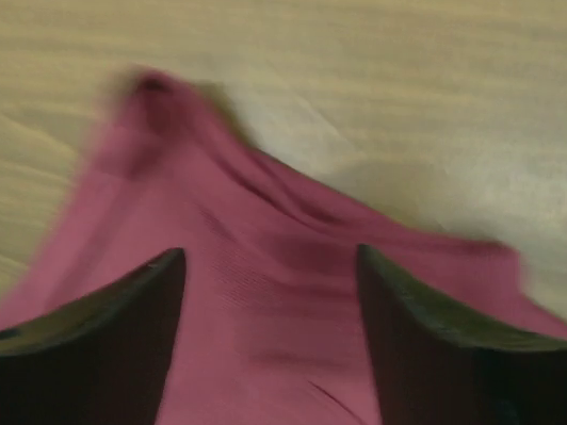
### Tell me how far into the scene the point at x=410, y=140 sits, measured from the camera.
about 19.9 cm

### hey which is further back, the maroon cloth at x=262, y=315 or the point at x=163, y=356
the maroon cloth at x=262, y=315

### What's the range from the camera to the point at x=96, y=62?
about 23.2 cm

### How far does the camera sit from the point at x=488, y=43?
about 18.6 cm

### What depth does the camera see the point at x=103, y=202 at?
about 24.1 cm

